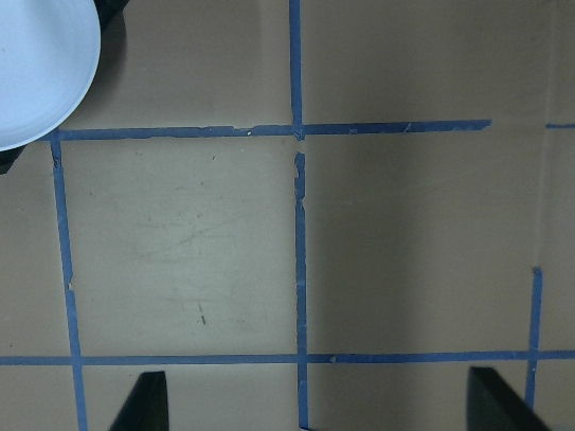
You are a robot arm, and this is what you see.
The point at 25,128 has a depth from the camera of 43.2 cm.
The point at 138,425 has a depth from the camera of 11.8 cm.
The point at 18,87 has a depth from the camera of 43.5 cm.
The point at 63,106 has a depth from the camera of 43.1 cm.
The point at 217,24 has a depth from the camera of 45.3 cm.
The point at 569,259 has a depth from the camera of 49.5 cm.
